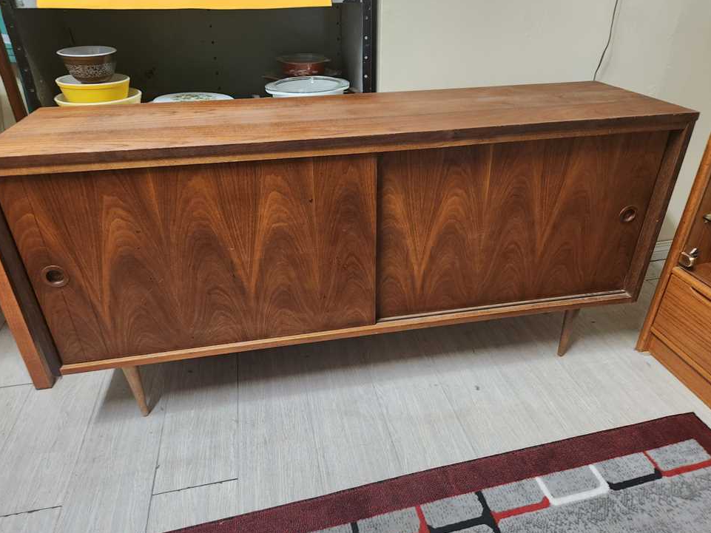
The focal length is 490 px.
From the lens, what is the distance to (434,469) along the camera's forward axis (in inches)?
42.4

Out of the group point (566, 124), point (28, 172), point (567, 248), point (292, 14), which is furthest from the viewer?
point (292, 14)

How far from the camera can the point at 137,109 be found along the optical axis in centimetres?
108

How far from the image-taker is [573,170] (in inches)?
41.8

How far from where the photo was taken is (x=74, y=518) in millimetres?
986

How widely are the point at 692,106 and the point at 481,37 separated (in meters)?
0.77

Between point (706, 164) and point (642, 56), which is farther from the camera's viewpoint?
point (642, 56)

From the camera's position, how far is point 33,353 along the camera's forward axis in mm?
1206

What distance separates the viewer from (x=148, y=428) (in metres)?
1.18

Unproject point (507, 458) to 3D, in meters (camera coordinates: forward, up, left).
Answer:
(1.10, -0.43, -0.34)

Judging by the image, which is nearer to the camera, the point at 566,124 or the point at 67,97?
the point at 566,124

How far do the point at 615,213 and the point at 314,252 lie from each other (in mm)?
704

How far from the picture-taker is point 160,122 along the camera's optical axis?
98 cm

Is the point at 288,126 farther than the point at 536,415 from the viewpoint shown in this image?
No

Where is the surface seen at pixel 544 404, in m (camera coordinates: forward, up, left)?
(1.24, -0.35, -0.48)

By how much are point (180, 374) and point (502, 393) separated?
0.86 meters

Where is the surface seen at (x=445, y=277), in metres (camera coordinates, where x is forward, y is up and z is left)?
(1.14, -0.03, -0.21)

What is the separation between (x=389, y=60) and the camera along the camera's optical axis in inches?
52.0

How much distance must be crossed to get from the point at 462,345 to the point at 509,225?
0.47 m

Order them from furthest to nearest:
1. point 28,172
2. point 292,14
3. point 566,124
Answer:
point 292,14 → point 566,124 → point 28,172

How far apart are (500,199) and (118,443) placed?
103 centimetres

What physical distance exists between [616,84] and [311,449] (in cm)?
138

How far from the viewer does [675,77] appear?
1525mm
